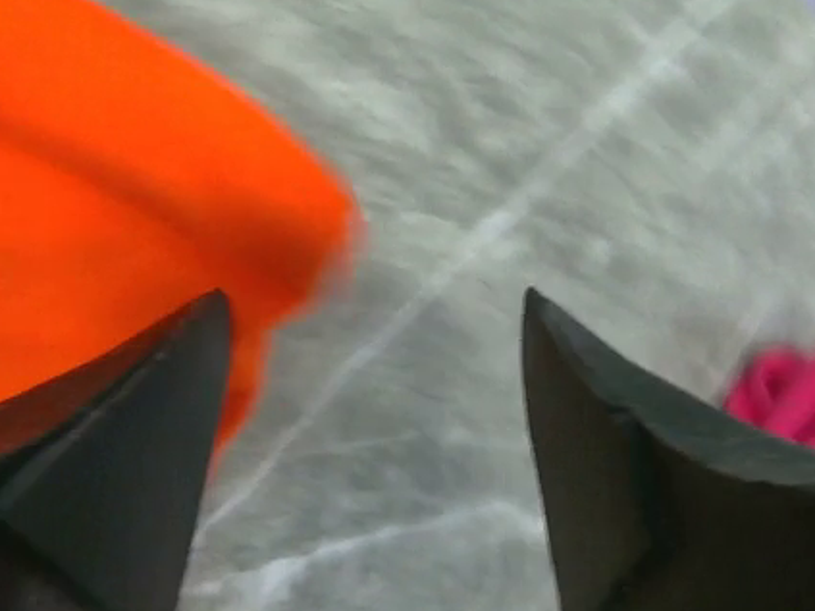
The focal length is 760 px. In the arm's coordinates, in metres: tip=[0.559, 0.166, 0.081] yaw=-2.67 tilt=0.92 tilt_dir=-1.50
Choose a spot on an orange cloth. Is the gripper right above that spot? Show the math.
Orange cloth: at (8, 182)
Spot straight below the gripper: (280, 277)
Offset right in the image ≈ -0.064 m
Offset up in the image ≈ 0.026 m
Image right, in the arm's axes = (cos(yaw), sin(yaw)) = (cos(-2.67), sin(-2.67)) = (-0.891, -0.454)
Image up, in the arm's axes = (-sin(yaw), cos(yaw)) = (0.454, -0.891)
Move = offset right · image right + offset up · image up = -0.064 · (-0.891, -0.454) + 0.026 · (0.454, -0.891) = (0.069, 0.006) m
Target = tip + move = (0.559, 0.166) + (0.069, 0.006) = (0.628, 0.172) m
Length of the move = √(0.069² + 0.006²) = 0.069 m
Lined up (within 0.02 m)? 0.069 ≥ 0.02, so no
